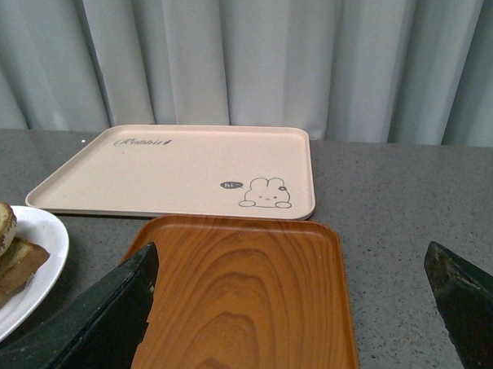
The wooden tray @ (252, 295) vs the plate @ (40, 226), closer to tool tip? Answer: the wooden tray
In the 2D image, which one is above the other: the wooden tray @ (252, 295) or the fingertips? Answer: the fingertips
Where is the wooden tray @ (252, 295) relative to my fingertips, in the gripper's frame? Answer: left by 1.5 cm, down by 18.2 cm, forward by 13.5 cm
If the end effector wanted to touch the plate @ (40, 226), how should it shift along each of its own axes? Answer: left by 24.9 cm, down by 15.5 cm, forward by 20.2 cm
